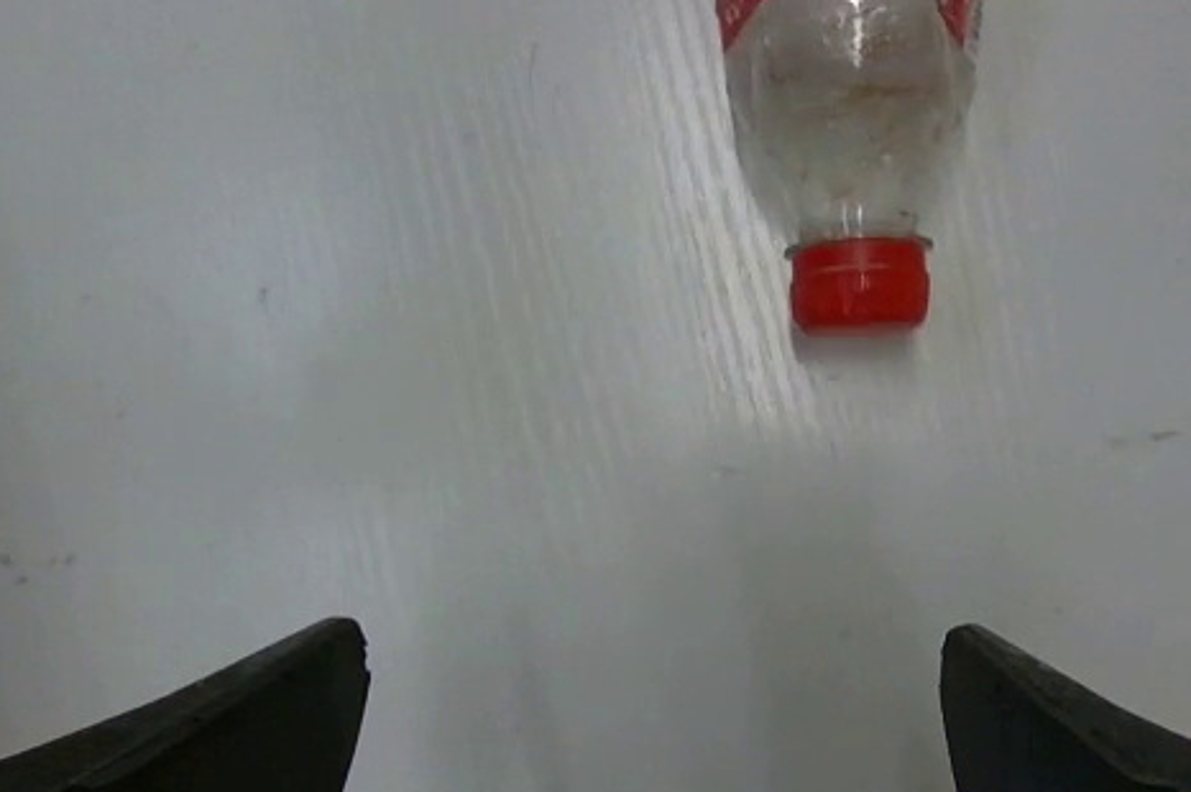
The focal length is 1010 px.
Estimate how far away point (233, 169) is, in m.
0.261
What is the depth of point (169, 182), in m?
0.263
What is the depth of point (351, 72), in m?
0.257
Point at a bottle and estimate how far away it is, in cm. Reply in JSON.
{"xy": [849, 11], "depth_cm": 19.1}
